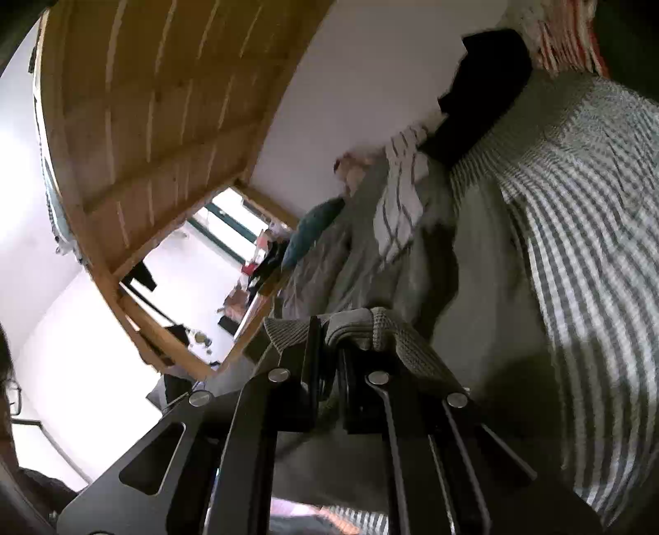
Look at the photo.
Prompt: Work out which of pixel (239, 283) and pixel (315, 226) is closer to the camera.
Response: Pixel (315, 226)

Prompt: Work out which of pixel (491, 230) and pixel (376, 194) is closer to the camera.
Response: Pixel (491, 230)

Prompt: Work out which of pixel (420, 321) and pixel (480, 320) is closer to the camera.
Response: Pixel (480, 320)

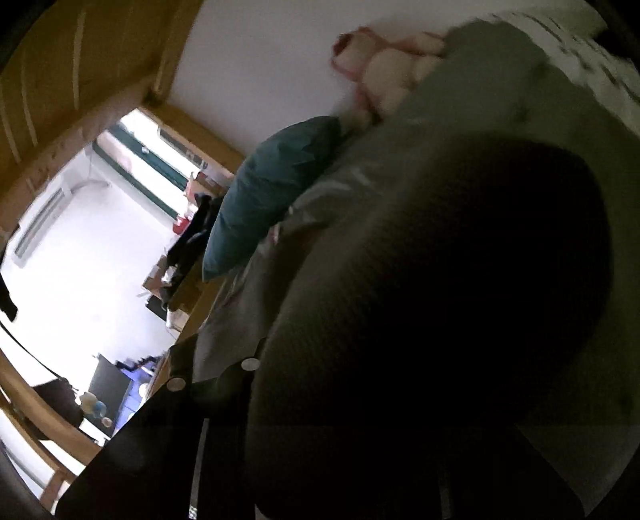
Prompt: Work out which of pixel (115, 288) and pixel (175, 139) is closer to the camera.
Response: Pixel (175, 139)

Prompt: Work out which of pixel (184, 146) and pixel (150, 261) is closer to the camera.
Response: Pixel (184, 146)

